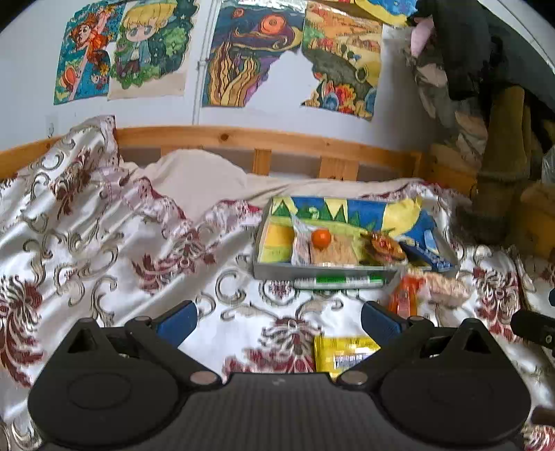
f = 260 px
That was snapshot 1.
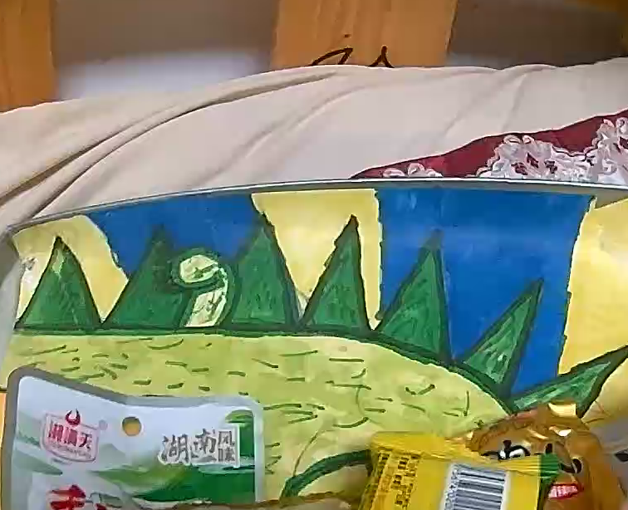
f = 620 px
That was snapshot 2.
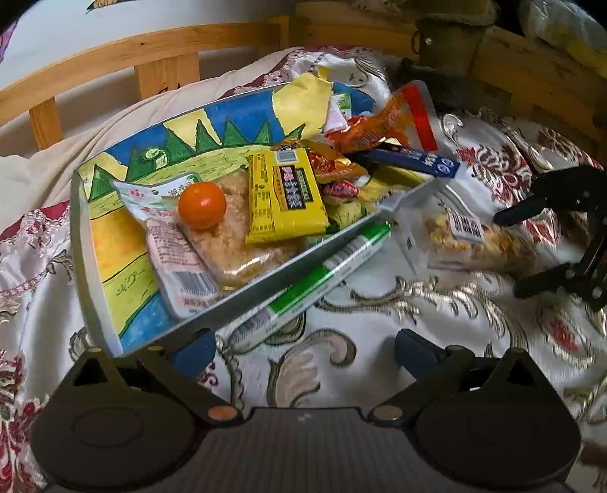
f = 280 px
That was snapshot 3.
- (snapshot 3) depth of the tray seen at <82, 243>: 18.4 cm.
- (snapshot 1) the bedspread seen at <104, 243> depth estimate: 32.8 cm.
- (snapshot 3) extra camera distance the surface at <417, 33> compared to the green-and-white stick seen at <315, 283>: 8.3 cm.
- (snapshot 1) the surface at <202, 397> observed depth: 5.3 cm.
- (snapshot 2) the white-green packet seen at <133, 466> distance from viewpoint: 19.8 cm.
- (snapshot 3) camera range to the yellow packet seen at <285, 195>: 19.2 cm.
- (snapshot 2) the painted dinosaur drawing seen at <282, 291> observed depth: 26.1 cm.
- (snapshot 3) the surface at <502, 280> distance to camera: 19.5 cm.
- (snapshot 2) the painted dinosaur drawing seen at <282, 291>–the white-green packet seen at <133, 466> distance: 9.7 cm.
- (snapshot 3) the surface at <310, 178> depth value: 20.4 cm.
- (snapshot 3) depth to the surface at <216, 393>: 14.6 cm.
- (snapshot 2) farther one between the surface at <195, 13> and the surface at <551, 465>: The surface at <195, 13>.
